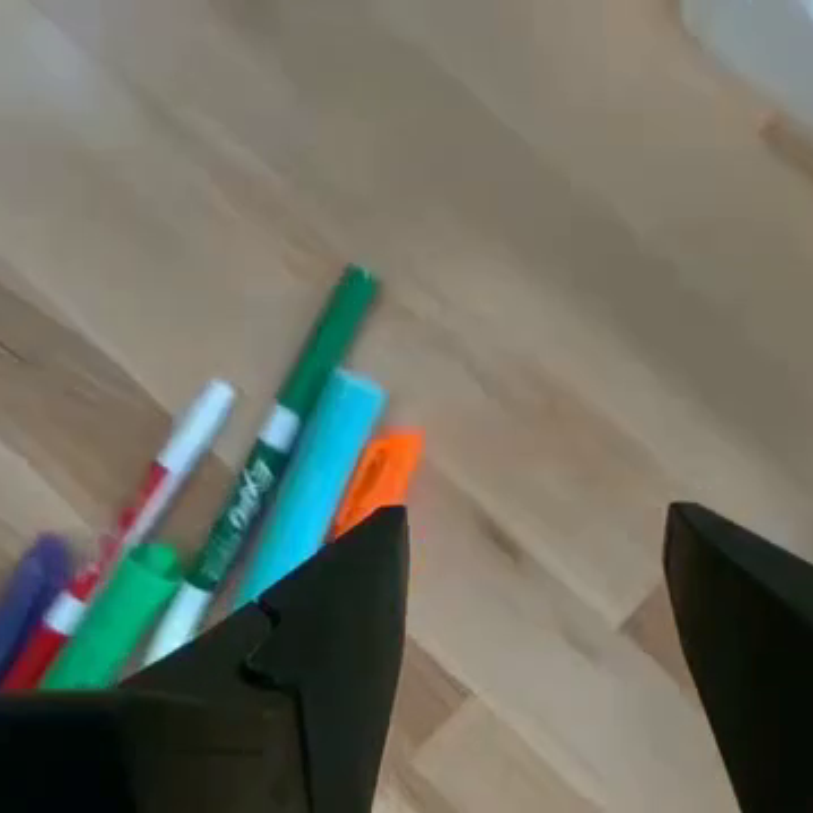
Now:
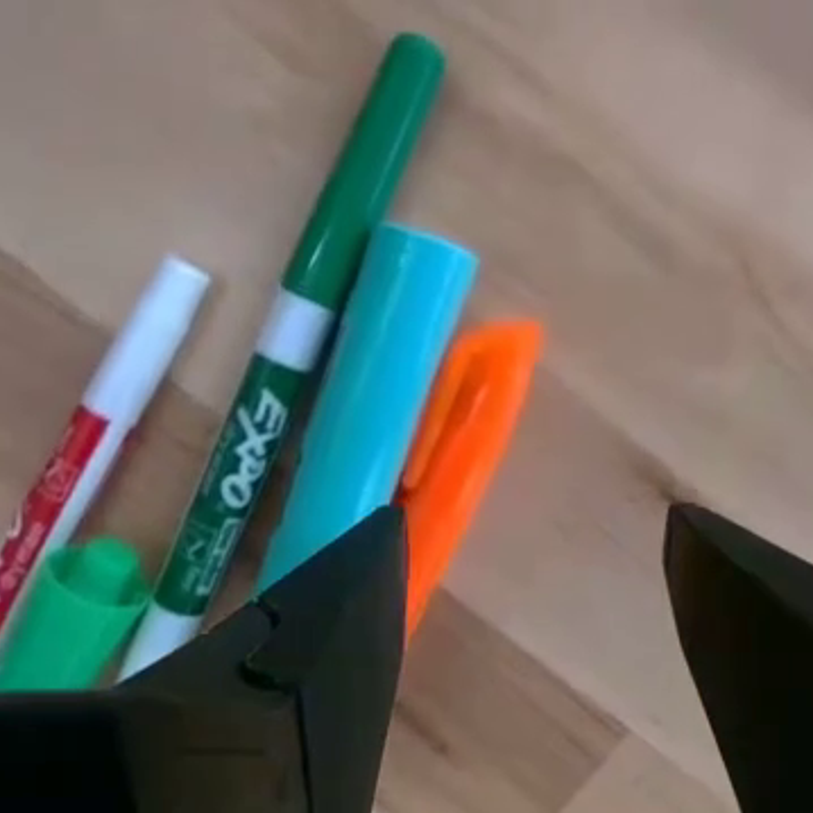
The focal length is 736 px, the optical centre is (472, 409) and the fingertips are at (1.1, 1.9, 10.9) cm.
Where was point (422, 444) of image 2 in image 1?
[347, 500]
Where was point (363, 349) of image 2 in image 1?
[316, 441]
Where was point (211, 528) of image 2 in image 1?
[223, 539]
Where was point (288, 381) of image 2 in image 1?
[273, 456]
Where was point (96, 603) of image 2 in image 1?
[154, 576]
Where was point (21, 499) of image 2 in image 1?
[114, 514]
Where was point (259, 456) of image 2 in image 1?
[254, 498]
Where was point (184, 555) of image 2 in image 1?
[206, 554]
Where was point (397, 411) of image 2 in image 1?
[333, 478]
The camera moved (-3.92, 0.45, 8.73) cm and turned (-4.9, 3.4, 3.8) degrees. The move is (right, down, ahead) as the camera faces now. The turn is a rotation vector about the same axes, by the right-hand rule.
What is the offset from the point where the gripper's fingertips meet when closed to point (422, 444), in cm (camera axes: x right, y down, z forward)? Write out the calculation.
In image 1: (347, 500)
Lens distortion: small
With the camera's turn undone = (347, 500) rotated by (4.9, -3.4, -3.8) degrees = (307, 447)
Shift in x = 307 - 422 = -115 px
Pixels from centre = 307 - 472 = -165 px
Depth = (focal length * move right - pixels from centre * move ahead) / shift = (736 * (-3.92) - (-165) * 8.73) / (-115) = (-2885.12 - (-1440.45)) / (-115) = -1444.67 / (-115) = 12.6 cm
Right of the camera = (x - centre x) * depth / focal length = (422 - 472) * 12.6 / 736 = -0.9 cm
Down from the camera = (y - centre y) * depth / focal length = (444 - 409) * 12.6 / 736 = 0.6 cm
From the fingertips = (right, down, depth) - fingertips = (-0.9, 0.6, 12.6) - (1.1, 1.9, 10.9) = (-2.0, -1.3, 1.7) cm
Would closing now pinch that exact spot? no
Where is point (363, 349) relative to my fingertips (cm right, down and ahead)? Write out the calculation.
In image 1: (316, 441)
Lens distortion: small
With the camera's turn undone = (316, 441) rotated by (4.9, -3.4, -3.8) degrees = (270, 390)
Shift in x = 270 - 363 = -93 px
Pixels from centre = 270 - 472 = -202 px
Depth = (focal length * move right - pixels from centre * move ahead) / shift = (736 * (-3.92) - (-202) * 8.73) / (-93) = (-2885.12 - (-1763.46)) / (-93) = -1121.66 / (-93) = 12.1 cm
Right of the camera = (x - centre x) * depth / focal length = (363 - 472) * 12.1 / 736 = -1.8 cm
Down from the camera = (y - centre y) * depth / focal length = (349 - 409) * 12.1 / 736 = -1.0 cm
From the fingertips = (right, down, depth) - fingertips = (-1.8, -1.0, 12.1) - (1.1, 1.9, 10.9) = (-2.9, -2.9, 1.2) cm
Would closing now pinch that exact spot? no
